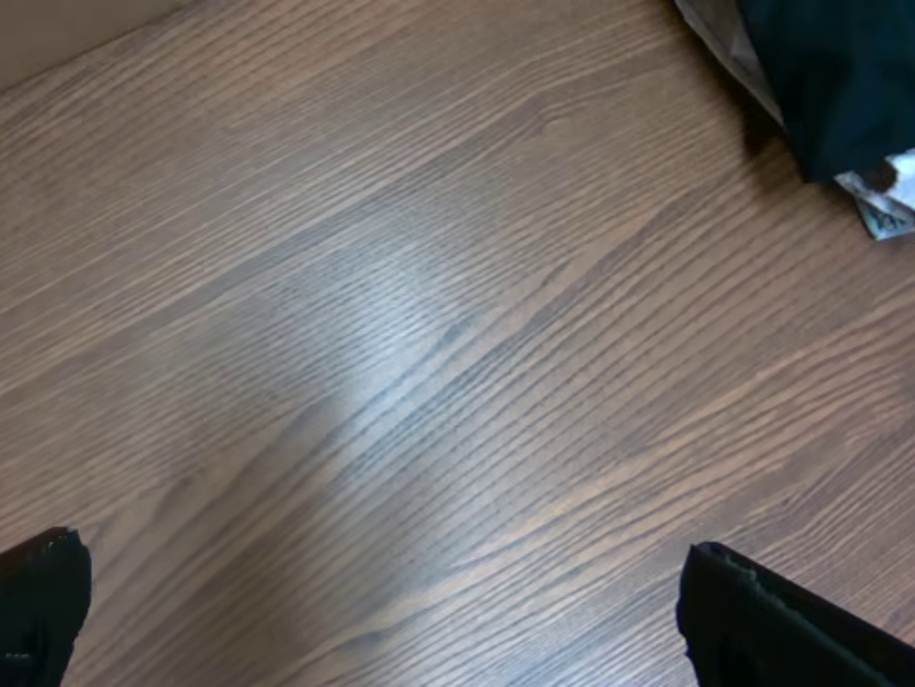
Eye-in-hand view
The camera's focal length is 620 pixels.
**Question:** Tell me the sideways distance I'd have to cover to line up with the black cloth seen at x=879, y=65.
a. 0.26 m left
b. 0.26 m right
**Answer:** b

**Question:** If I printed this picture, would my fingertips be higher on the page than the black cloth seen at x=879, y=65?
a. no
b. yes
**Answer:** a

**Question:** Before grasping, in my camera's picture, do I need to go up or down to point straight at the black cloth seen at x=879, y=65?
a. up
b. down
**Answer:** a

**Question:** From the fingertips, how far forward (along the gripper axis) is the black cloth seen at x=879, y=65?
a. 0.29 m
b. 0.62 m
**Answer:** a

